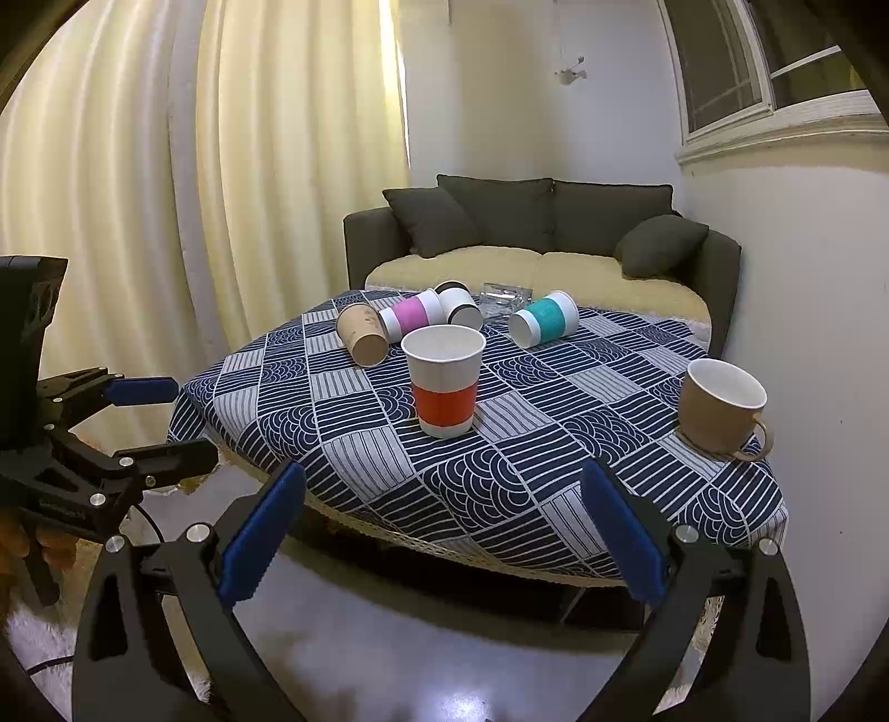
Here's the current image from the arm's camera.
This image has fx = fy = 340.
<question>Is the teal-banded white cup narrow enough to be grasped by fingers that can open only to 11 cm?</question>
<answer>Yep.</answer>
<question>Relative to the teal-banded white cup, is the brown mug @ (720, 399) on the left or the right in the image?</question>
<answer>Right.</answer>
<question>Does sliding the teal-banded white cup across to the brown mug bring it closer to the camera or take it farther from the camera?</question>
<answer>Closer.</answer>
